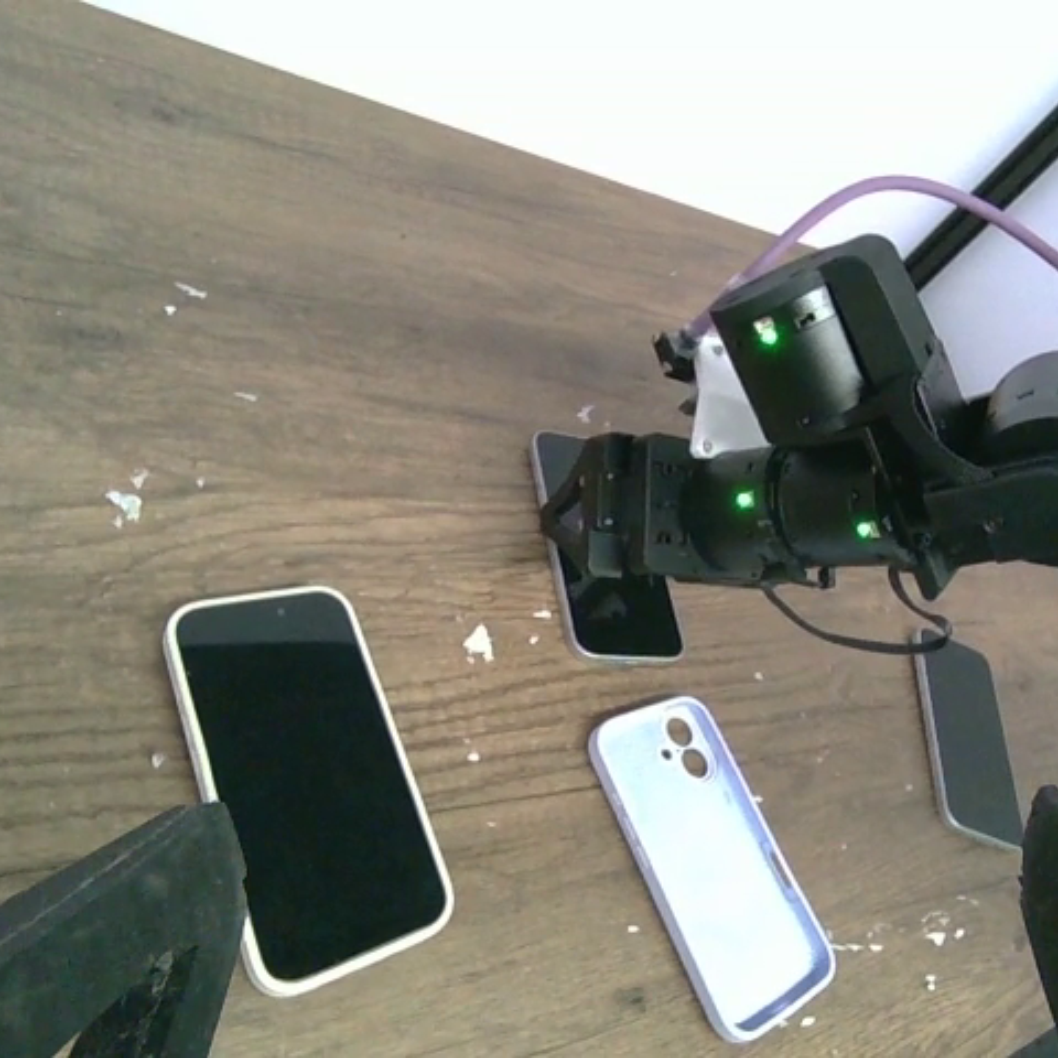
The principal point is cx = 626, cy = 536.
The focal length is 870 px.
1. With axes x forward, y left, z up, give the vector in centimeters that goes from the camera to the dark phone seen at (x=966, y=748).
(56.4, -22.3, -13.9)
